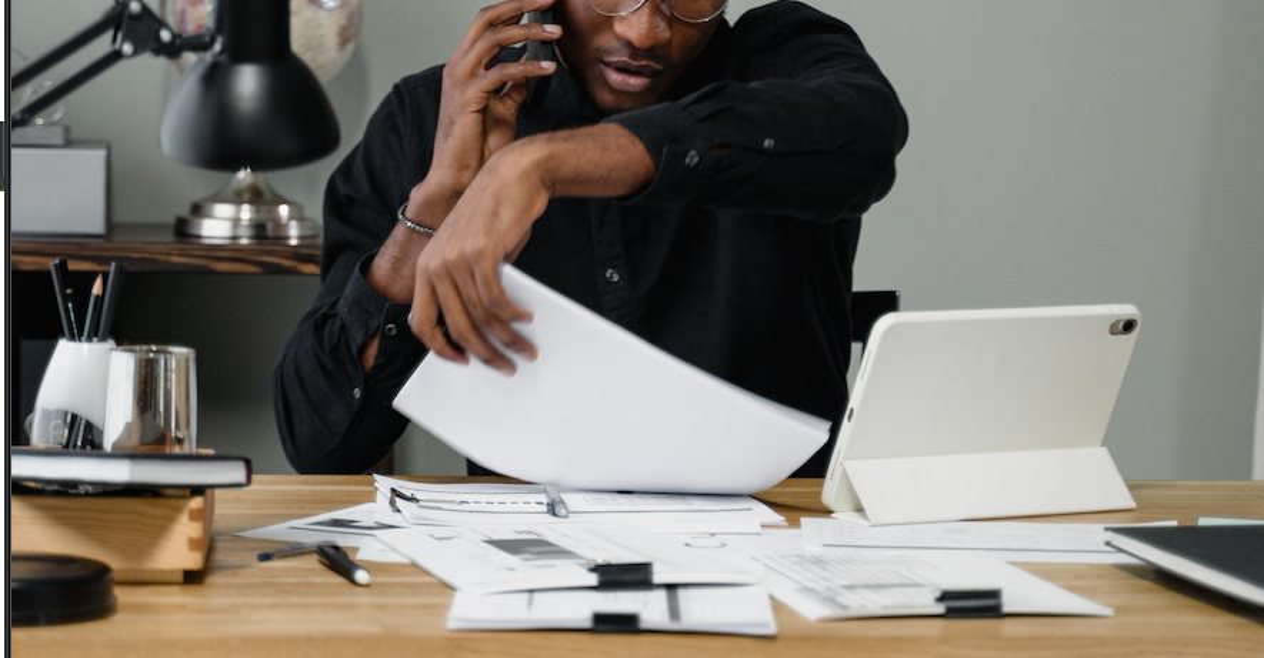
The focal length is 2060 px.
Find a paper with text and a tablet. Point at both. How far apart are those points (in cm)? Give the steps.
Paper with text: pixel (609, 411), depth ≈ 155.7 cm
Tablet: pixel (984, 416), depth ≈ 165.2 cm
Gap in the image plane ≈ 30.0 cm
Depth gap = 165.2 - 155.7 = 9.5 cm
Straight-line distance = sqrt(gap in the image plane^2 + depth gap^2) = sqrt(30.0^2 + 9.5^2) = 31.5 cm
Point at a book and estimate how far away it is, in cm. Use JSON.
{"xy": [126, 470], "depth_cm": 133.5}
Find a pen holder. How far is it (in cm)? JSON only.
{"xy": [73, 396], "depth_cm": 149.9}
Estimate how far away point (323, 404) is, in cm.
197.7
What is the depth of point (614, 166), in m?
1.556
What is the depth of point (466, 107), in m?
1.881
